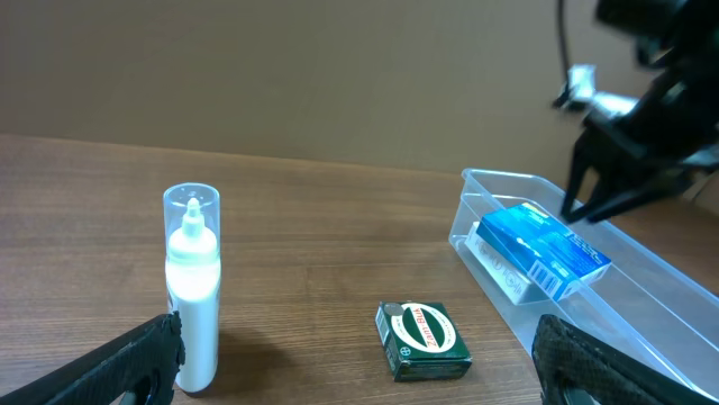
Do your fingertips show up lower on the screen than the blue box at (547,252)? yes
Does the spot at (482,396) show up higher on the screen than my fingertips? no
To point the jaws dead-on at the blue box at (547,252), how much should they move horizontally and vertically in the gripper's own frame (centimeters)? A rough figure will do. right 18 cm and down 12 cm
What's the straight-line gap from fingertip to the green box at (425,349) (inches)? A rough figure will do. about 8 in
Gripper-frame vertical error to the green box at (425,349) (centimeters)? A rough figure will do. down 16 cm
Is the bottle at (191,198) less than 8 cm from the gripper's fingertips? no
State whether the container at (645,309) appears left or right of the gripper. right
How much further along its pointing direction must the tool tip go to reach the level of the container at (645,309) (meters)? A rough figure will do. about 0.20 m
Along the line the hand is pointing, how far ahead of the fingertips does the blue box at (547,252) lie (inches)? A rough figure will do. about 9 in
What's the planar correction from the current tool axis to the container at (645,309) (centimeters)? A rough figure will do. right 28 cm and down 18 cm
